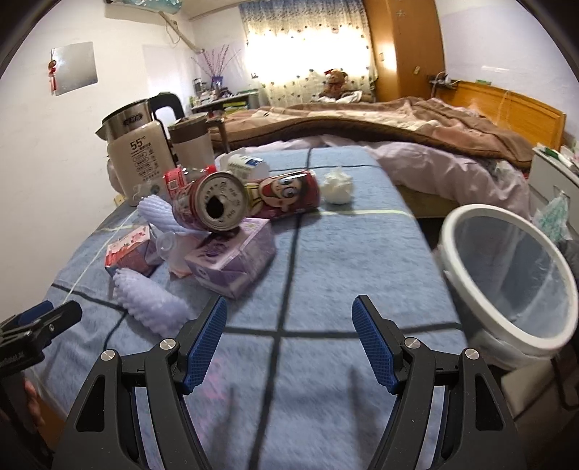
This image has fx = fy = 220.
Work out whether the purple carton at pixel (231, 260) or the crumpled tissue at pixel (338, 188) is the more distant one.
the crumpled tissue
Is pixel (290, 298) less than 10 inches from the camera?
yes
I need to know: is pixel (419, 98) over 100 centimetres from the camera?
yes
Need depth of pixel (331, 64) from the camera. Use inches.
77.6 inches
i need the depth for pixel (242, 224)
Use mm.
203 millimetres
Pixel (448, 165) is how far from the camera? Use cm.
52.0 centimetres
